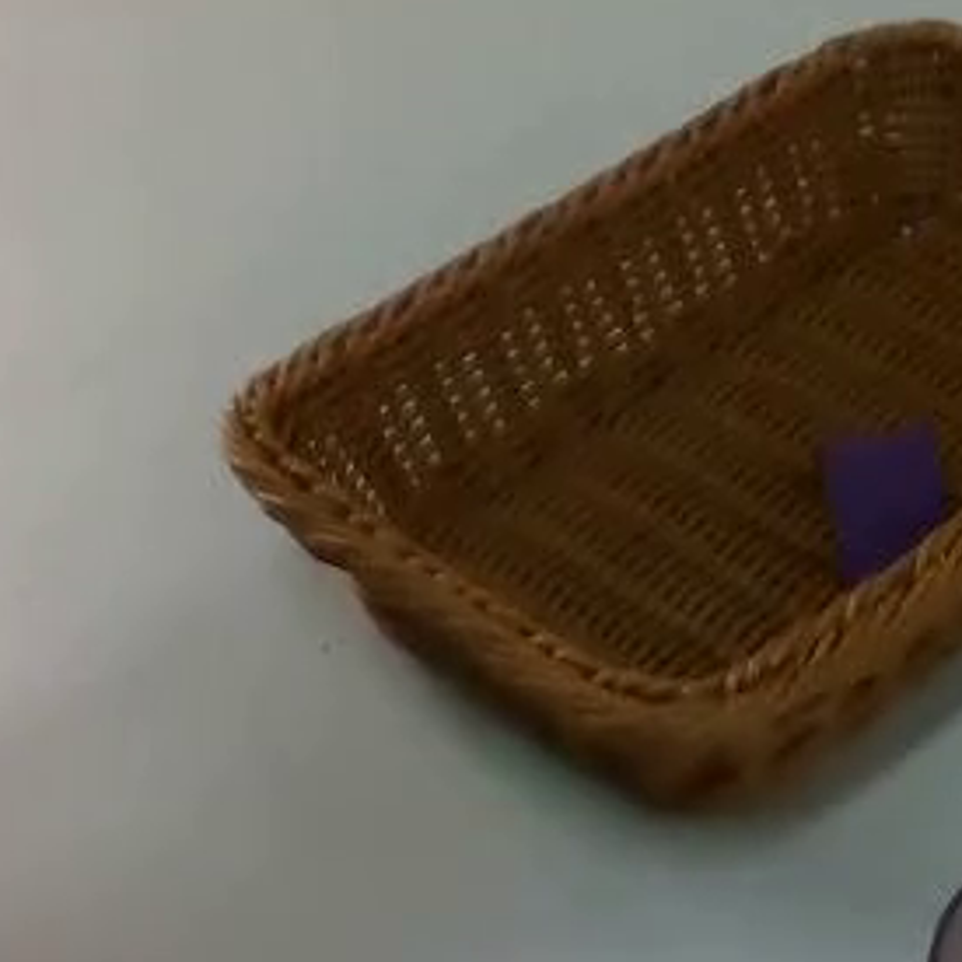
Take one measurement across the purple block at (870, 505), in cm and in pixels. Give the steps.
Actual size ≈ 3.3 cm
Edge pixels: (829, 513), (946, 493)
Size in the image = √((946 - 829)² + (513 - 493)²) = 119 px
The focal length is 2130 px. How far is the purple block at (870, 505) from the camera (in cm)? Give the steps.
Depth = focal length × actual size / size in the image = 2130 × 3.3 / 119 = 59.1 cm
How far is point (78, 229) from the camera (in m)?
0.751
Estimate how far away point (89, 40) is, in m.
0.850
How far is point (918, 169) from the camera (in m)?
0.717
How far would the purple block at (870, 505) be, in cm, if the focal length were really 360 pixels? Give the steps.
Depth = focal length × actual size / size in the image = 360 × 3.3 / 119 = 10.0 cm
